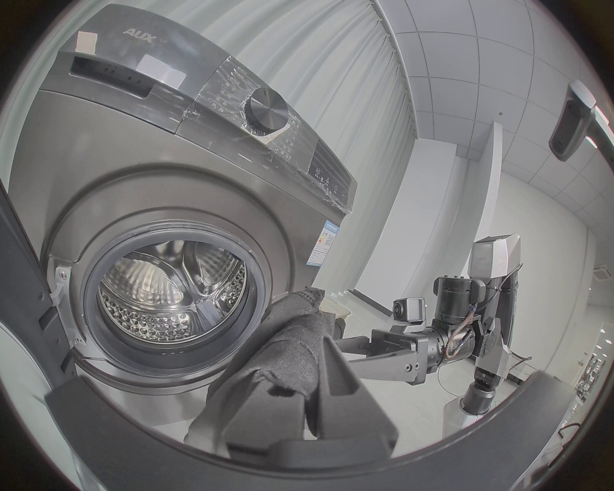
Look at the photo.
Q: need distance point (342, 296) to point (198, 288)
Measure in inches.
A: 79.6 inches.
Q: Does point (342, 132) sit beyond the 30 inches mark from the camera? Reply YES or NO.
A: YES.
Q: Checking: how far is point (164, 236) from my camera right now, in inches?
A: 6.4 inches.
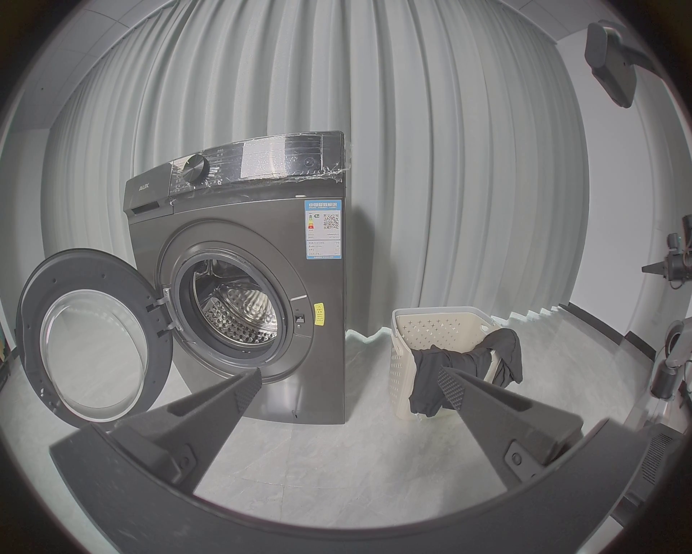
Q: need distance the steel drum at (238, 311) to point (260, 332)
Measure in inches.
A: 5.8 inches.
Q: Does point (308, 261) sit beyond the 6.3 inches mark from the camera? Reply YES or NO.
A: YES.
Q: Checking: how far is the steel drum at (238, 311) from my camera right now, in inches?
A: 26.5 inches.
